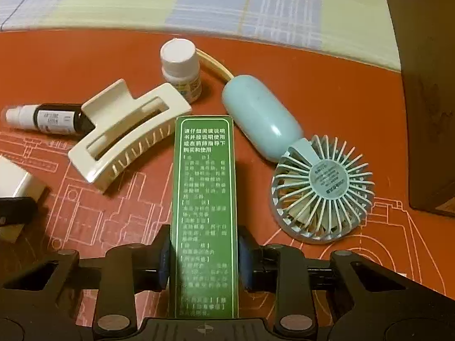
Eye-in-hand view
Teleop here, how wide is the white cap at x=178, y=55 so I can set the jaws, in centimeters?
That'd be about 2.5 cm.
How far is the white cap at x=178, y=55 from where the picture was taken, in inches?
It's roughly 7.9 in from the lens.
